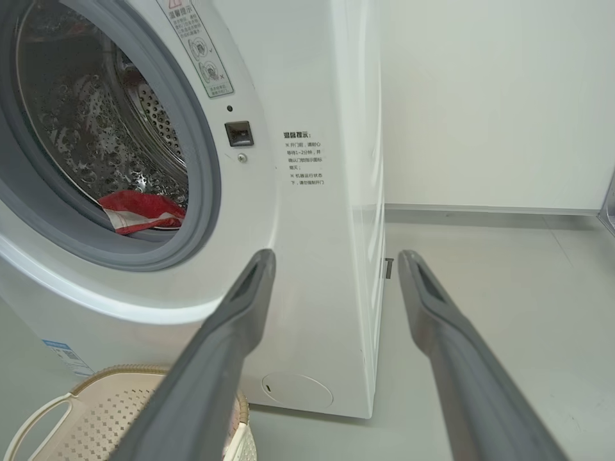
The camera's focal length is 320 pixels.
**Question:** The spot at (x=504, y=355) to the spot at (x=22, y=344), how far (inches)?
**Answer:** around 40.2 inches

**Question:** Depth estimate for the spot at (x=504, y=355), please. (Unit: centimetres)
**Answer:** around 51.5 centimetres

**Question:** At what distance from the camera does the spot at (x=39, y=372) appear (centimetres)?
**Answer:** around 63.5 centimetres

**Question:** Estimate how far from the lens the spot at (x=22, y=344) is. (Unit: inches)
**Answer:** around 28.2 inches

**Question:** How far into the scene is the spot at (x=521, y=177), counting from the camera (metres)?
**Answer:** around 0.736 metres

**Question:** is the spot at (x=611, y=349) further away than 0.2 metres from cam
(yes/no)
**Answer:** yes

